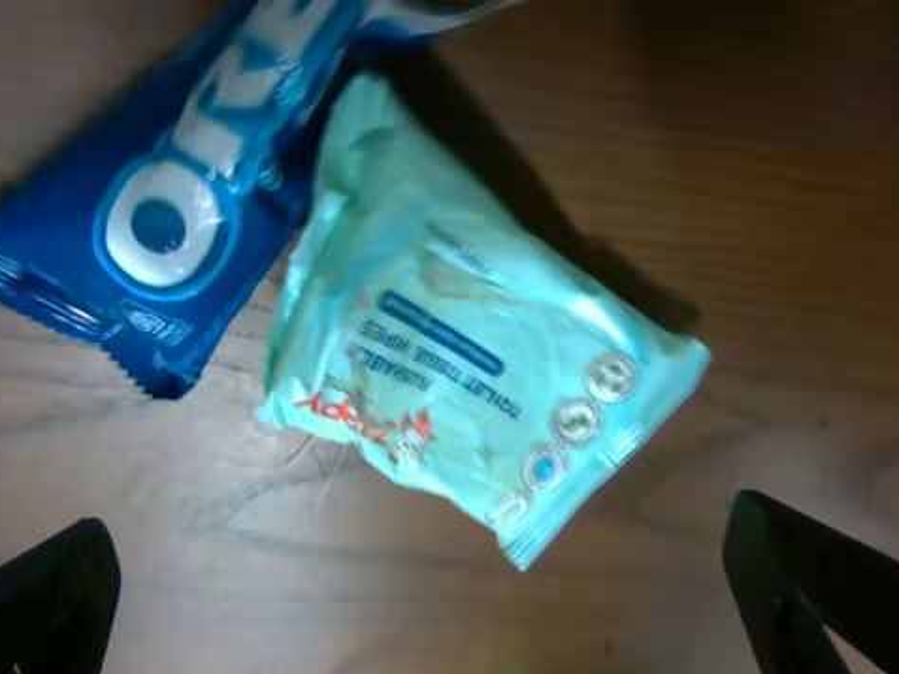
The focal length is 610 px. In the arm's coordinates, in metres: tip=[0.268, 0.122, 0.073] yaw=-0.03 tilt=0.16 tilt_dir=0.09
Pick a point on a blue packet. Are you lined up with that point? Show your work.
Blue packet: at (127, 247)
Spot straight below the gripper: (369, 404)
Error right in the picture ≈ -0.046 m
Error up in the picture ≈ 0.038 m
Picture right, in the arm's axes = (cos(yaw), sin(yaw)) = (cos(-0.03), sin(-0.03)) = (1.000, -0.030)
Picture up, in the arm's axes = (-sin(yaw), cos(yaw)) = (0.030, 1.000)
Move = error right · picture right + error up · picture up = -0.046 · (1.000, -0.030) + 0.038 · (0.030, 1.000) = (-0.045, 0.039) m
New position = tip + move = (0.268, 0.122) + (-0.045, 0.039) = (0.223, 0.161) m
Distance to move = √((-0.045)² + 0.039²) = 0.060 m
Lined up (within 0.02 m)? 0.060 ≥ 0.02, so no
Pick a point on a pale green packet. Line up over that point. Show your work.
Pale green packet: at (460, 358)
Spot straight below the gripper: (369, 404)
Error right in the picture ≈ 0.024 m
Error up in the picture ≈ 0.004 m
Picture right, in the arm's axes = (cos(yaw), sin(yaw)) = (cos(-0.03), sin(-0.03)) = (1.000, -0.030)
Picture up, in the arm's axes = (-sin(yaw), cos(yaw)) = (0.030, 1.000)
Move = error right · picture right + error up · picture up = 0.024 · (1.000, -0.030) + 0.004 · (0.030, 1.000) = (0.024, 0.003) m
New position = tip + move = (0.268, 0.122) + (0.024, 0.003) = (0.292, 0.125) m
Distance to move = √(0.024² + 0.003²) = 0.024 m
Lined up before the move (within 0.02 m)? 0.024 ≥ 0.02, so no
